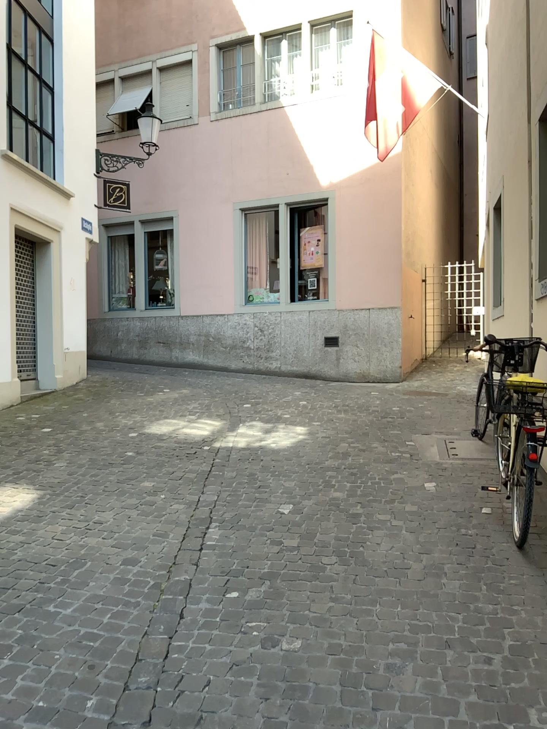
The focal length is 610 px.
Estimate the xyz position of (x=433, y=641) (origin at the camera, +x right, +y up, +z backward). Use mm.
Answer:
(641, -1126, -2469)

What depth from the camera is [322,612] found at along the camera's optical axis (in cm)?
273

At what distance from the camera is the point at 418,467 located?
489cm

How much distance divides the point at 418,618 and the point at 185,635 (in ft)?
3.31

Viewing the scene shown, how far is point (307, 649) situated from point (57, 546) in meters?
1.72

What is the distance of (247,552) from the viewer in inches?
135

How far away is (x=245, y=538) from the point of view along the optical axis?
3641 mm

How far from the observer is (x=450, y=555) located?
10.8 feet

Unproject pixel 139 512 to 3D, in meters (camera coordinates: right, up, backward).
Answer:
(-0.90, -1.00, -4.06)

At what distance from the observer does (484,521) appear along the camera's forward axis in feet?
12.3

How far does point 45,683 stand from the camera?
2287 mm

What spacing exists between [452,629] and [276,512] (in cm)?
167

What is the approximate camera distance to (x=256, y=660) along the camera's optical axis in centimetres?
239

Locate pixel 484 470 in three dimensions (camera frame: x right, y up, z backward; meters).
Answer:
(1.64, -0.84, -4.77)

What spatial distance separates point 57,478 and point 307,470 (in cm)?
196

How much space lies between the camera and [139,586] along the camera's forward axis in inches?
120
